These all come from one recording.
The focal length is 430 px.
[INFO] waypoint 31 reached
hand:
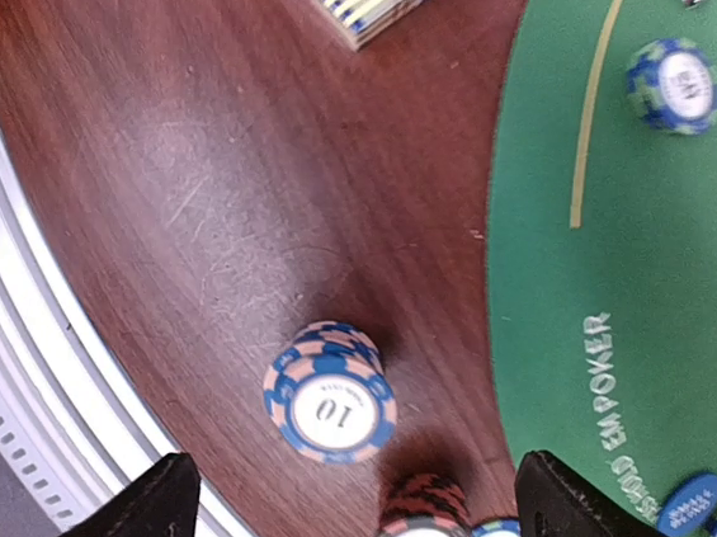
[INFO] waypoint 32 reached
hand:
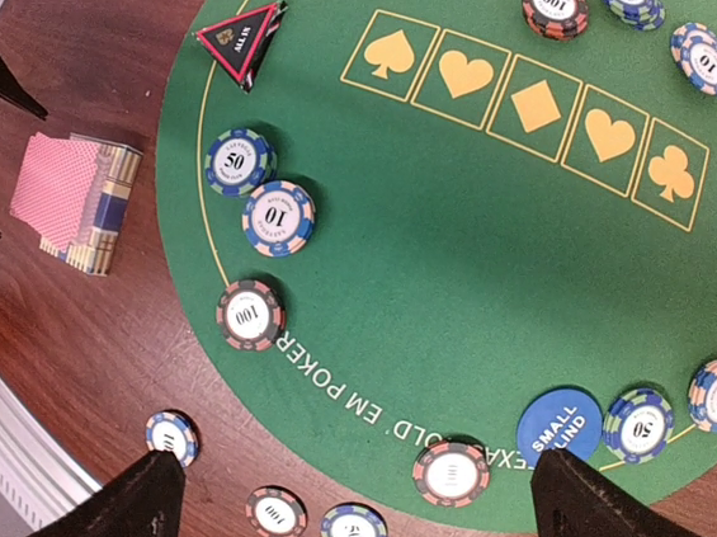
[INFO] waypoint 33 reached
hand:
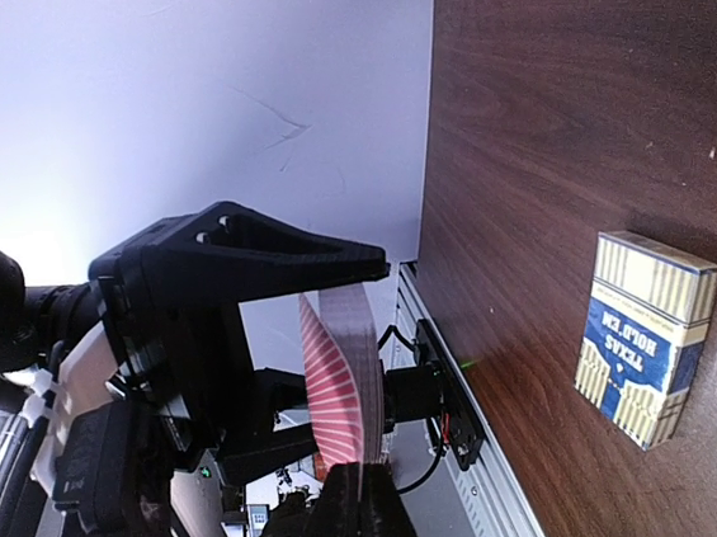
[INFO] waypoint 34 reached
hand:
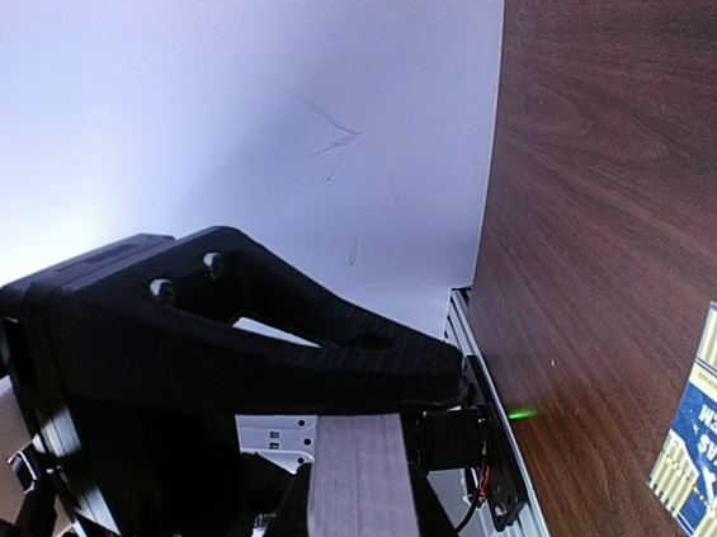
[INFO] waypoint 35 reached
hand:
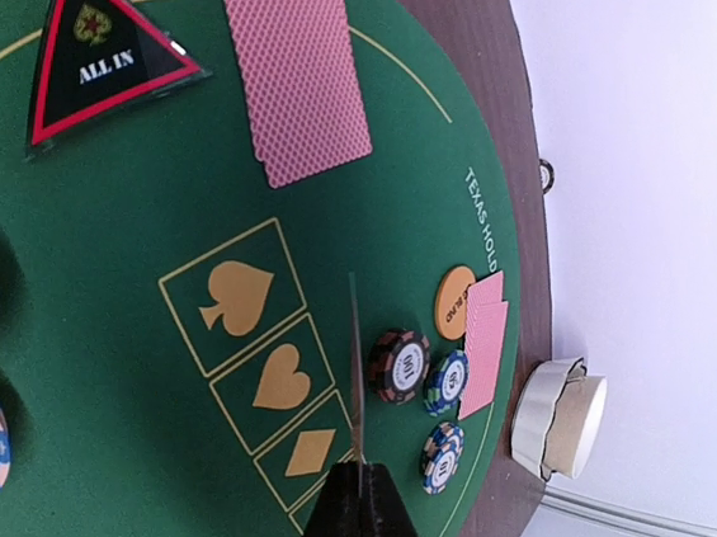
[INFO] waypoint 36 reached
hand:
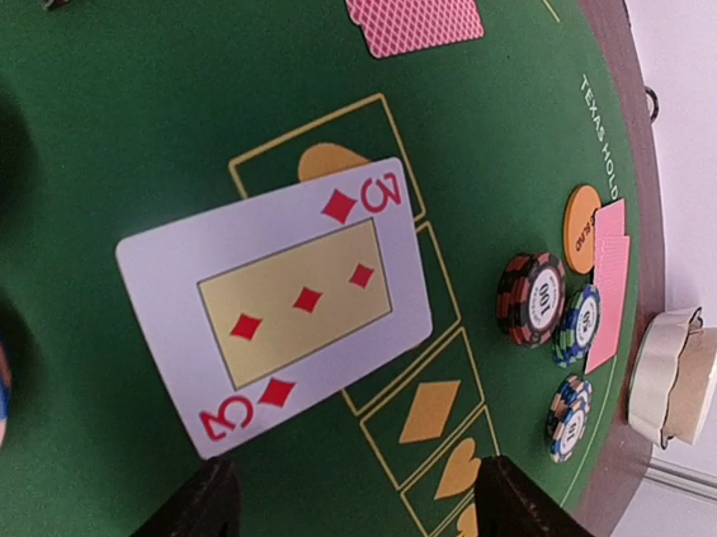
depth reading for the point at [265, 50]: 102 millimeters
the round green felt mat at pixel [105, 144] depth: 82 millimeters
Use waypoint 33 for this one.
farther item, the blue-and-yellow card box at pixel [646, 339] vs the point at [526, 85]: the point at [526, 85]
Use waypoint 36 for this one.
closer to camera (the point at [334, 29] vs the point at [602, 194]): the point at [334, 29]
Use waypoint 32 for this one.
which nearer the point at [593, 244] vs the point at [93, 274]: the point at [593, 244]
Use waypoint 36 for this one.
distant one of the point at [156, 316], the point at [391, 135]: the point at [391, 135]
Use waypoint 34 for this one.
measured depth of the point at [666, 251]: 175 millimeters
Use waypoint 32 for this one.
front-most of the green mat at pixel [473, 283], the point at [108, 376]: the green mat at pixel [473, 283]
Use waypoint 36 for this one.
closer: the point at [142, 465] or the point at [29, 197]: the point at [29, 197]
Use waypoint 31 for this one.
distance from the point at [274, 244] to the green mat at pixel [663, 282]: 165 millimeters
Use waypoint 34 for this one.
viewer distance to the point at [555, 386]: 289 millimeters
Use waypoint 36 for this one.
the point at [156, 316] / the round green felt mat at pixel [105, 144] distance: 42 millimeters
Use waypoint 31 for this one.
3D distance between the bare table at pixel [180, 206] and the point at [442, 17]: 125 millimeters
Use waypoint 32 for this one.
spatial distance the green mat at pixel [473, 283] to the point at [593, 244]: 70 millimeters
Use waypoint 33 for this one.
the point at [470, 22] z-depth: 337 millimeters
